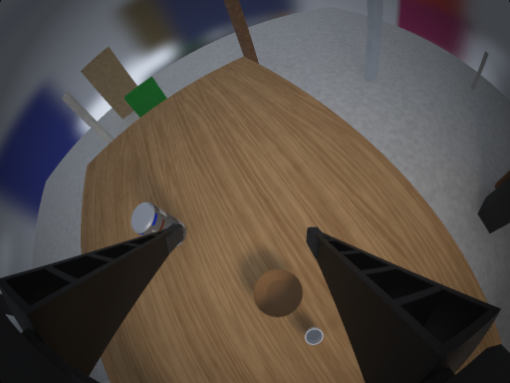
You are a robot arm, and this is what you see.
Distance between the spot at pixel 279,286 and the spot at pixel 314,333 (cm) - 11 cm
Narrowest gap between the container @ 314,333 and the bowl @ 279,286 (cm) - 4 cm
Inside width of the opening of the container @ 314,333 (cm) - 3 cm
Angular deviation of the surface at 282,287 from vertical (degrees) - 90 degrees
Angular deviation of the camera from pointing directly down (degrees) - 31 degrees
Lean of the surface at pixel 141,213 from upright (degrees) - 90 degrees
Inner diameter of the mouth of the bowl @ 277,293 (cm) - 8 cm
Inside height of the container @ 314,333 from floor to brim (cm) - 2 cm
